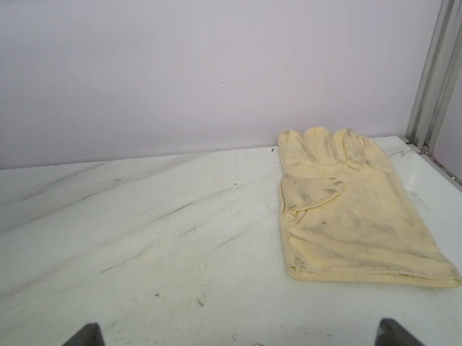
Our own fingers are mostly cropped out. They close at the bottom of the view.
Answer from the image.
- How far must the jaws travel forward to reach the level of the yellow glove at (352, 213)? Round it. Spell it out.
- Seventeen centimetres
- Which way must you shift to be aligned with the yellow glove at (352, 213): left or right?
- Right
